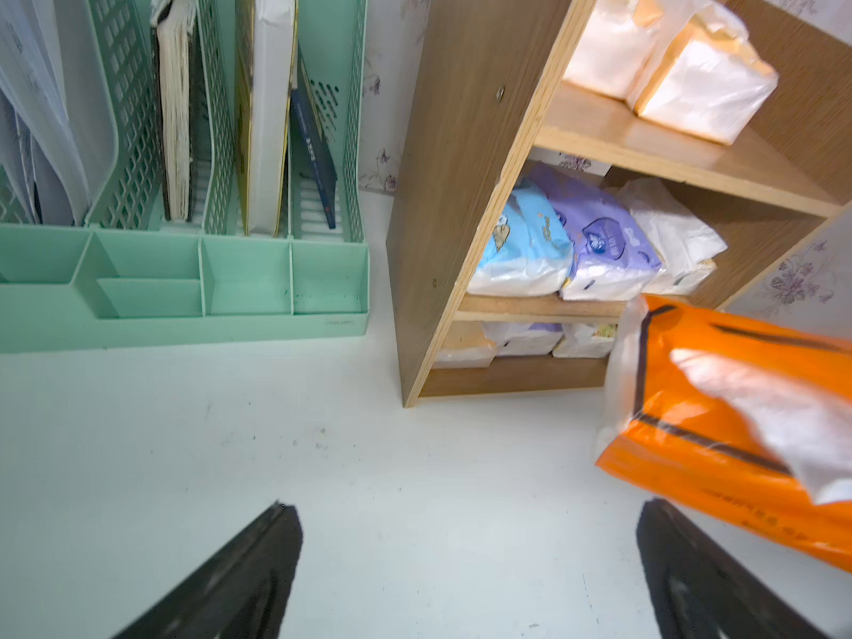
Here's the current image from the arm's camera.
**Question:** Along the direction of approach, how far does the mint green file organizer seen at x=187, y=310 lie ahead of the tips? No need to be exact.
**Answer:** Roughly 28 centimeters.

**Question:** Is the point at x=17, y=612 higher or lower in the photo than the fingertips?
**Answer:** In the photo, the point at x=17, y=612 appears lower than the fingertips.

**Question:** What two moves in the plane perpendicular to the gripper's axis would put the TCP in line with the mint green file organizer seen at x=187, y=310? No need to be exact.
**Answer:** Move the gripper 30 centimeters left and 8 centimeters down.

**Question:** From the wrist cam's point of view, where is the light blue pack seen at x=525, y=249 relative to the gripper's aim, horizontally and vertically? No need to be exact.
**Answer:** Move 4 centimeters right and 0 centimeters up.

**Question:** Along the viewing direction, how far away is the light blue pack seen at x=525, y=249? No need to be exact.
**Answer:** Roughly 29 centimeters from the viewpoint.

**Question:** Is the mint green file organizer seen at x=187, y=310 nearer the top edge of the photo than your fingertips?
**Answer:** Yes.

